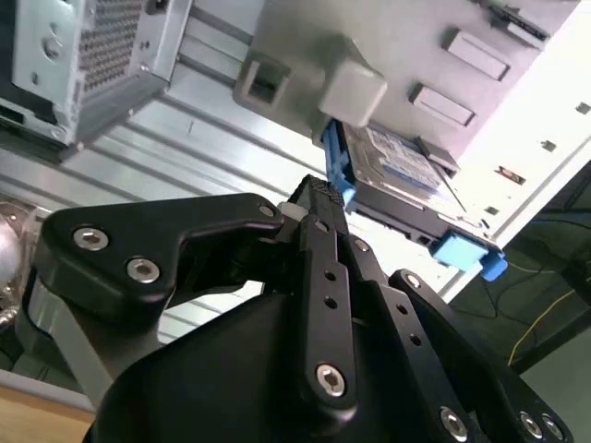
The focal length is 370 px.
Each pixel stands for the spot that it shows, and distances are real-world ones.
Pixel (488, 336) and pixel (572, 393) are 38.8 cm apart.
The direct distance between pixel (211, 314) and pixel (543, 129) works out to 42.8 cm.
Pixel (143, 70) sits 29.0 cm from the camera.
The segment joining pixel (143, 70) and pixel (573, 250) has a length of 159.5 cm.
